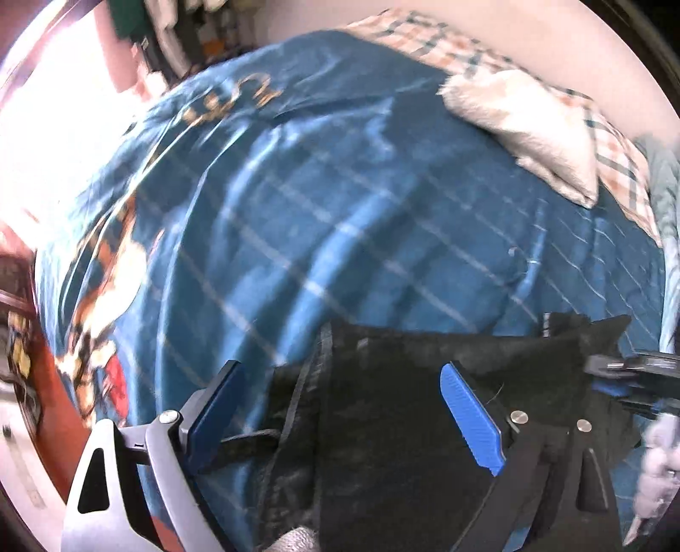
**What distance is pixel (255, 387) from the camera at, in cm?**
It's 20 centimetres away.

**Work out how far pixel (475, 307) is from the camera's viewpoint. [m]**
Somewhere near 0.24 metres.

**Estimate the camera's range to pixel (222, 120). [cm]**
About 31 centimetres from the camera.

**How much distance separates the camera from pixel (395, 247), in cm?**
25 centimetres from the camera.

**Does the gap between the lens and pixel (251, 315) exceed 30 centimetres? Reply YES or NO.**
NO

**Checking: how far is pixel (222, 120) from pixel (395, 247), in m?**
My estimate is 0.33 metres.

